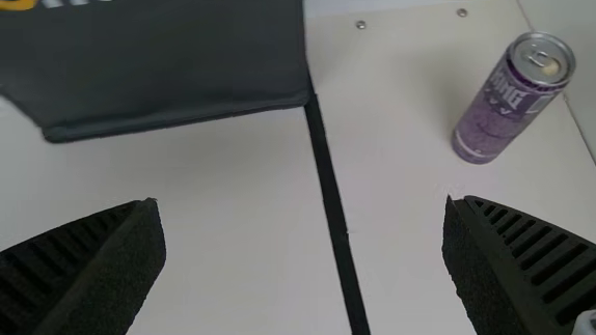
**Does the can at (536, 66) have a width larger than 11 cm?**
Nope

